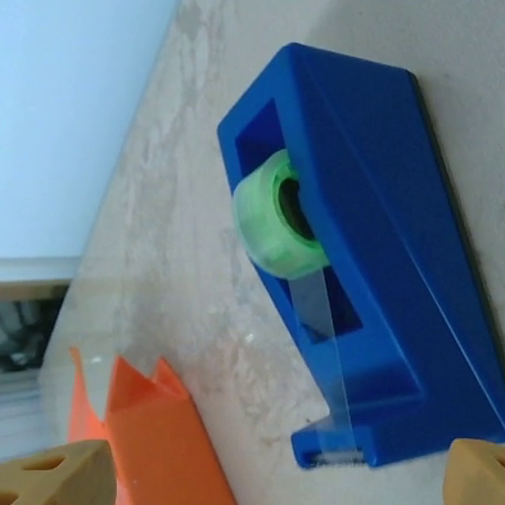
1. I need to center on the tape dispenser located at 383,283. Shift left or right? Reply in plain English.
Right, that's it.
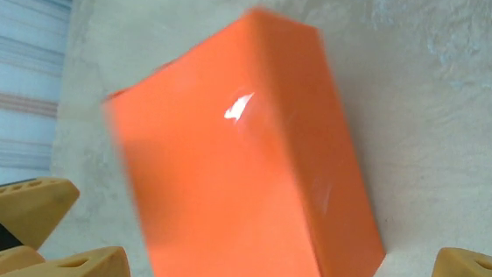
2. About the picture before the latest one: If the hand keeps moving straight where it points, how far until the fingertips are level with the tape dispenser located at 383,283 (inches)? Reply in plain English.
3 inches or so.
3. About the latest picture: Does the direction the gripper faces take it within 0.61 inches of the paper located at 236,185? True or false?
false
